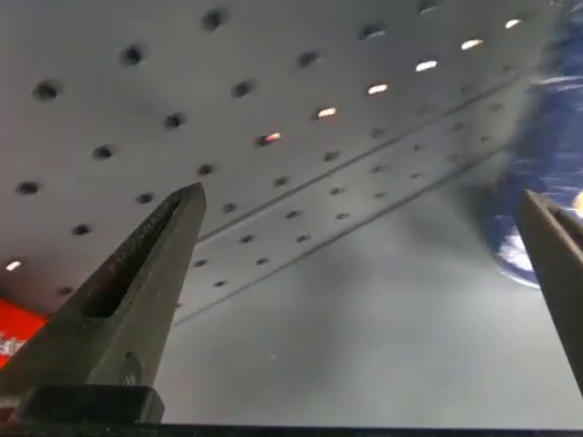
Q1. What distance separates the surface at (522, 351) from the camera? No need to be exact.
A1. 7 inches

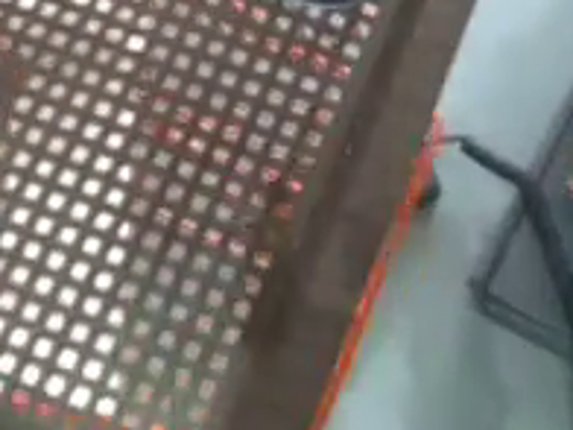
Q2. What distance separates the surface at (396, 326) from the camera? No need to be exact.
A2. 42 inches

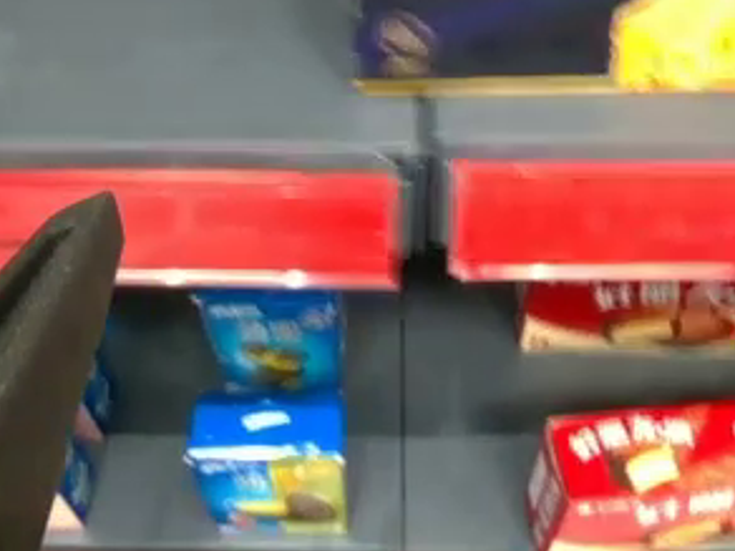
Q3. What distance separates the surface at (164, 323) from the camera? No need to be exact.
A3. 28 inches

